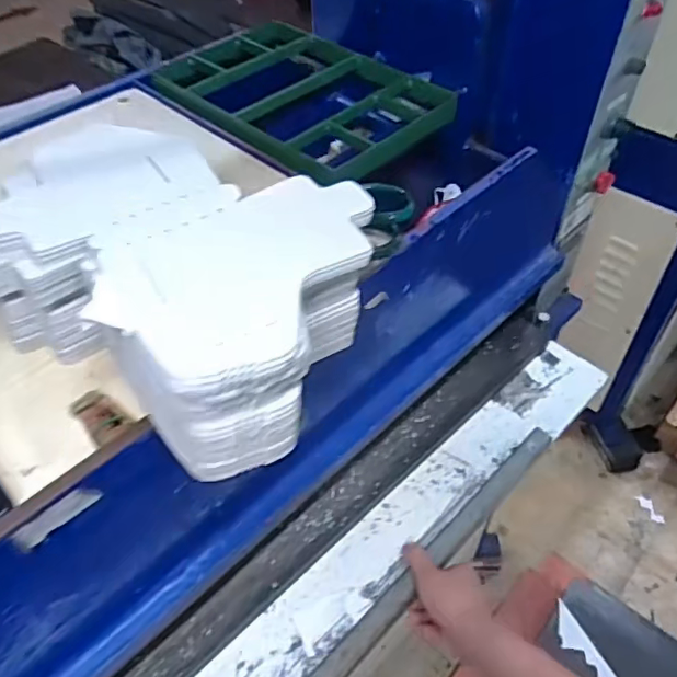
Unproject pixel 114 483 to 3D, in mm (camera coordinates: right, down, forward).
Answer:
(-150, 97, 412)

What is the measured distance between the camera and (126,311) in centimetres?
34.8

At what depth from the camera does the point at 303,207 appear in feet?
1.342

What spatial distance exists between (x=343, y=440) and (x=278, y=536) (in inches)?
5.94

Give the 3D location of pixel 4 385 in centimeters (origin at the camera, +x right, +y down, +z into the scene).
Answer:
(-24.3, 3.4, 44.7)

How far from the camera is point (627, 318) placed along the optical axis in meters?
1.543

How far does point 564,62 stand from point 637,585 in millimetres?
1501

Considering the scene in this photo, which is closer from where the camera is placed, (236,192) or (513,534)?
(236,192)

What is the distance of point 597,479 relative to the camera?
1.858m

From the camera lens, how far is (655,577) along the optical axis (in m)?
1.673

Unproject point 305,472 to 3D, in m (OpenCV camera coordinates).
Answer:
(-0.032, 0.130, 0.595)

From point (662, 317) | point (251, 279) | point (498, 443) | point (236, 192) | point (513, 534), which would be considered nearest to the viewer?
point (251, 279)

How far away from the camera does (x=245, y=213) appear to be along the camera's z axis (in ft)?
1.349

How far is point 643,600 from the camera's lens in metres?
1.646

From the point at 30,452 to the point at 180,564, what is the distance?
0.180m

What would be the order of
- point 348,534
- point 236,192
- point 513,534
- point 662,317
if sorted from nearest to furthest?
1. point 236,192
2. point 348,534
3. point 662,317
4. point 513,534

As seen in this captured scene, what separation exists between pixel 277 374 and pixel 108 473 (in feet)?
0.510

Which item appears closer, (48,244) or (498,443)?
(48,244)

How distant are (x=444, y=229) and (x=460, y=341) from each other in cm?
18.8

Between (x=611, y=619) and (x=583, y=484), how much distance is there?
494 millimetres

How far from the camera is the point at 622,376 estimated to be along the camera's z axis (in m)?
1.712

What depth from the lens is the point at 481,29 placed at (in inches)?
27.91
